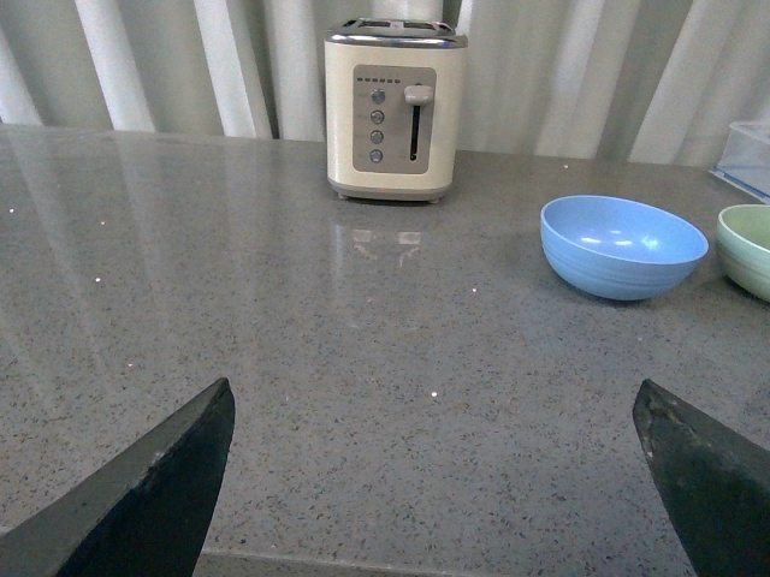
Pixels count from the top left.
Operator: Lateral offset, tool tip to the blue bowl at (608, 267)?
1: right: 16.5cm
2: left: 16.5cm
Robot: 1
Operator: How far ahead of the fingertips is the blue bowl at (608, 267), measured along the gripper's pointing direction?
1: 49.9cm
2: 25.5cm
3: 97.5cm
Robot: 2
